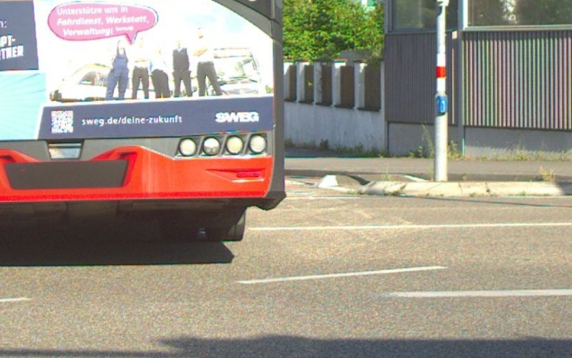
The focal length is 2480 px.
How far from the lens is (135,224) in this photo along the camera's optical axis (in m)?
15.8

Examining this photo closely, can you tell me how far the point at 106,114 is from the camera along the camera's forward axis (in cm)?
1396

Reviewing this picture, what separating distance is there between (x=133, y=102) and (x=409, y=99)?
3562 centimetres

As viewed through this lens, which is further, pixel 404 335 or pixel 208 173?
pixel 208 173

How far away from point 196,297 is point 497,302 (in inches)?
64.3

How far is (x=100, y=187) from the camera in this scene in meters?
13.9

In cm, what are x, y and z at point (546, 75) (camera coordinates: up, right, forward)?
(181, 457, 4388)

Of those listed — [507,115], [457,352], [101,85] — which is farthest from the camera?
[507,115]

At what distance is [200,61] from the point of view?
13.9 metres

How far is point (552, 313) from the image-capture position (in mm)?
13028

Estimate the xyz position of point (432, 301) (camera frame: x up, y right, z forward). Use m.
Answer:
(-0.65, 0.78, 13.42)

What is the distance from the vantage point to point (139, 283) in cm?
1423

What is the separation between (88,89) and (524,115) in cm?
3074

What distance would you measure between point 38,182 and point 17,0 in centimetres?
102

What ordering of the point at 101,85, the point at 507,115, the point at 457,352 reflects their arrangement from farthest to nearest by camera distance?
the point at 507,115 > the point at 101,85 > the point at 457,352

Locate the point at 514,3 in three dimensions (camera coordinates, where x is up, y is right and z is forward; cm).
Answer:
(314, 412, 4505)

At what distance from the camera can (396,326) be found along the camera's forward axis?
489 inches

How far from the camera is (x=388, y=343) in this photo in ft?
38.2

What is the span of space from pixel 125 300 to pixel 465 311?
6.01ft

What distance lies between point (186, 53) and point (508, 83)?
31.3m

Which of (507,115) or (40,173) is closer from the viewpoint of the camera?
(40,173)

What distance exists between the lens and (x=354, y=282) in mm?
14192
